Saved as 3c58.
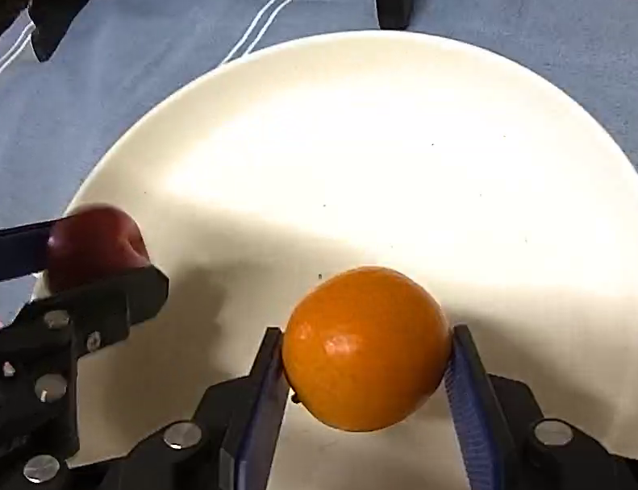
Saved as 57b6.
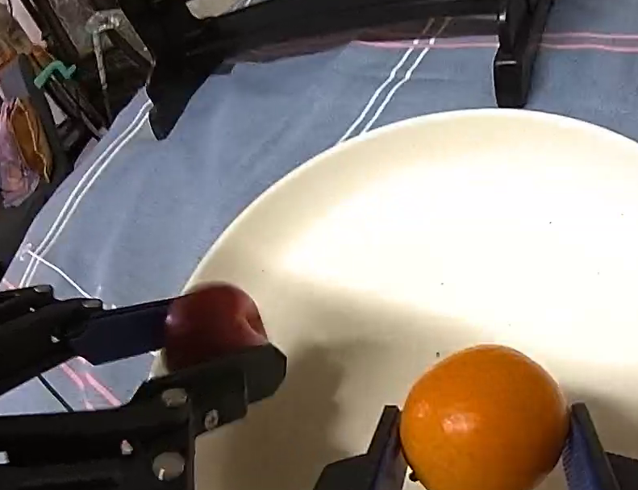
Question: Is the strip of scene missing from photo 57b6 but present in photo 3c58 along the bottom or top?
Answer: Bottom.

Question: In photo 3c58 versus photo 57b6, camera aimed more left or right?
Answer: Right.

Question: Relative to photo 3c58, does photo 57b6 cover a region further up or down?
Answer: Up.

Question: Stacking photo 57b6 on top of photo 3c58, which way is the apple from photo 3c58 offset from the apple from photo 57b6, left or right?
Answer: Left.

